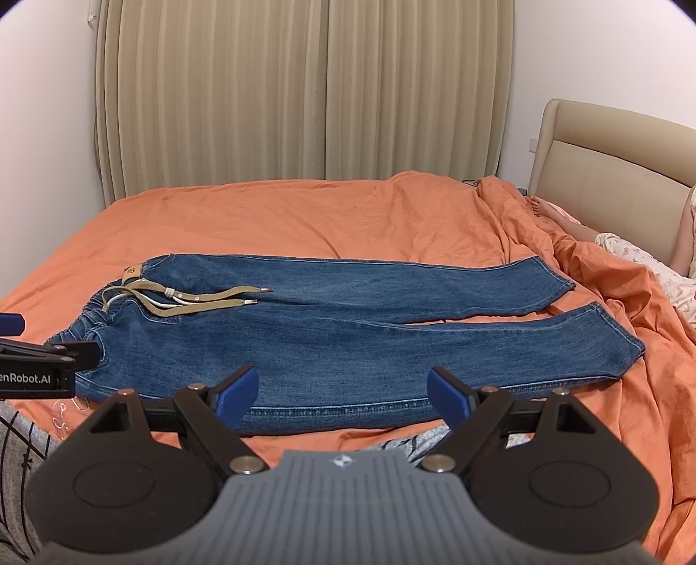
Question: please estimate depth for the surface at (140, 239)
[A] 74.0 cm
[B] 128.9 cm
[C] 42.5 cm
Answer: [A]

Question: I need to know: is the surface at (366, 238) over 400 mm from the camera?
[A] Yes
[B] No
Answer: [A]

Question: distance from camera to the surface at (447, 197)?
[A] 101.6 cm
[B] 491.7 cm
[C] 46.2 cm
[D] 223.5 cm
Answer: [A]

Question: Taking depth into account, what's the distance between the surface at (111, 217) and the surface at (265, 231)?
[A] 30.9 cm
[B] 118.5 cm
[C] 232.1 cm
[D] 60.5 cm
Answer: [D]

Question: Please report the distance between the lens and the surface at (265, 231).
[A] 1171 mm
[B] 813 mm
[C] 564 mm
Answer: [B]

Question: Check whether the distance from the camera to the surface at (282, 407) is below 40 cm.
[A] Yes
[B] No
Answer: [A]

